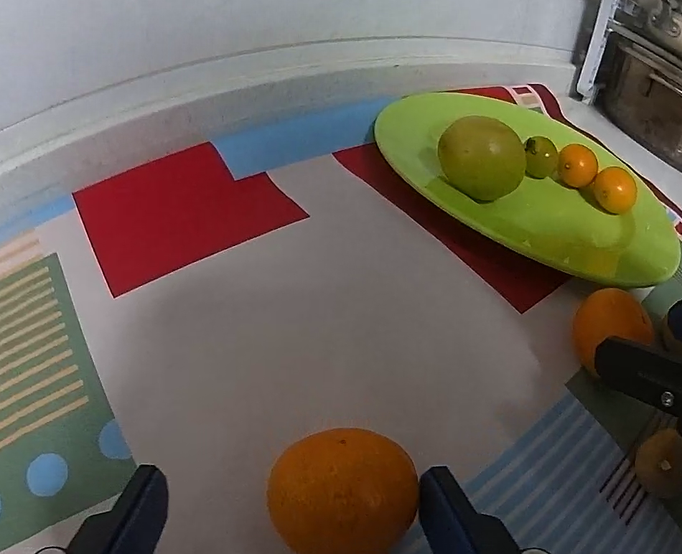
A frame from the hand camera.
Query: Is point (654, 390) or is point (181, 306) the farther one from the camera?
Result: point (181, 306)
Query: Point (654, 390) to point (209, 65), how far, in meters?
Result: about 0.275 m
Query: Tell me the distance between the camera and the patterned mat at (190, 330). Use meters.
Result: about 0.167 m
Query: closer one? point (482, 463) / point (64, 527)
Result: point (64, 527)
Query: What's the camera depth reading for point (95, 151), in meters?
Result: about 0.213 m
Query: How far are point (95, 151) and the patterned mat at (190, 330) from each other, in meters?
Result: about 0.129 m
Query: Compute the depth of point (390, 78) in camera coordinates. Use meters.
Result: about 0.316 m
Query: i need the depth for point (209, 65)
Use meters.
Result: about 0.243 m
